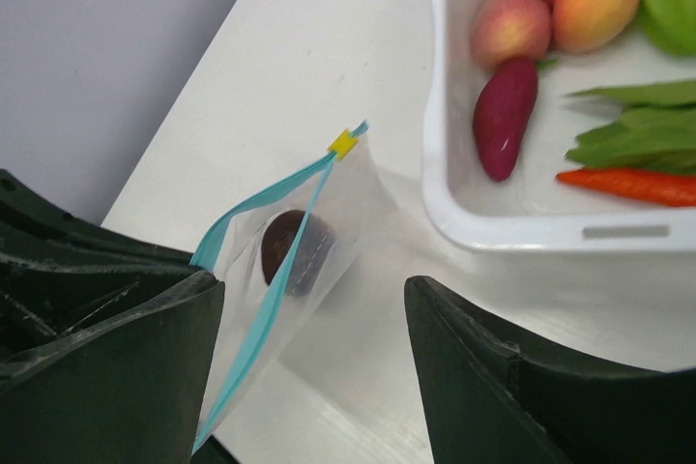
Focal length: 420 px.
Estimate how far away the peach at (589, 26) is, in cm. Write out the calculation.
Real size ~ 5.8 cm
Edges: (553, 26), (625, 26)
Size in the image = 625 - 553 = 72 px
Distance from the camera = focal length * real size / size in the image = 420 * 5.8 / 72 = 33.8 cm
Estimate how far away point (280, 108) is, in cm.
55.4
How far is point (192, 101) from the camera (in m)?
0.640
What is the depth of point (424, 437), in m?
0.363
